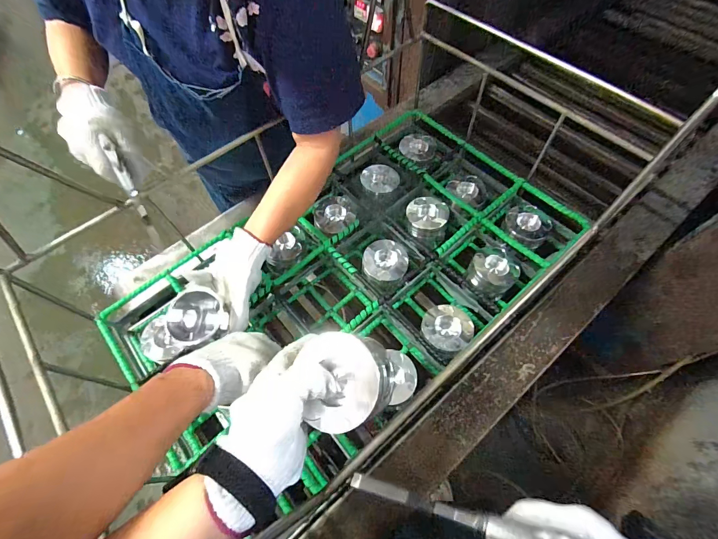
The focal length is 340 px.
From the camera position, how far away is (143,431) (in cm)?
28.2

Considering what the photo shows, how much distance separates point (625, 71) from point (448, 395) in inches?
53.09

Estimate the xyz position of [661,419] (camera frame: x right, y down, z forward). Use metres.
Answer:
(0.979, 0.487, 1.115)

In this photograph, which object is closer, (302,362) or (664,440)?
(302,362)

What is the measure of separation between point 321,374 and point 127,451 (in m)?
0.160

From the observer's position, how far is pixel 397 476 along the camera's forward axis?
52.1 cm

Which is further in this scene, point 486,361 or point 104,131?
point 486,361

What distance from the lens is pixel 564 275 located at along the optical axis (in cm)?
68.0

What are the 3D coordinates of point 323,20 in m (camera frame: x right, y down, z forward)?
(-0.049, -0.345, 0.478)

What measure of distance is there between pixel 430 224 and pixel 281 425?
52.6cm

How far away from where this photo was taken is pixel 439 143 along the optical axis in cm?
78.8

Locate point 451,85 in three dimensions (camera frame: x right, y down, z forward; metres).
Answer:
(0.254, -0.507, 0.948)

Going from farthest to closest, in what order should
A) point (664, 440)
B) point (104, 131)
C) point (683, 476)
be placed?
point (664, 440), point (683, 476), point (104, 131)

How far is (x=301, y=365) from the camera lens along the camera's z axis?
32.1 cm

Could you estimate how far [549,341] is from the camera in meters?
0.614

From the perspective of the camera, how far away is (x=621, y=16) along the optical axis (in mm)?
1115

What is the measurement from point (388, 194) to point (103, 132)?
0.508 m

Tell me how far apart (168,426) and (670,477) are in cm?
126.0

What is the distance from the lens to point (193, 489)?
26.1cm

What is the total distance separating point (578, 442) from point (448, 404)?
98.6 centimetres

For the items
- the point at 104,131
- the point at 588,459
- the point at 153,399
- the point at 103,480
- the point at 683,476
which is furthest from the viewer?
the point at 588,459

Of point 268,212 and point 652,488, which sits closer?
point 268,212

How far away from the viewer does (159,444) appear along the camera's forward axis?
0.294 meters
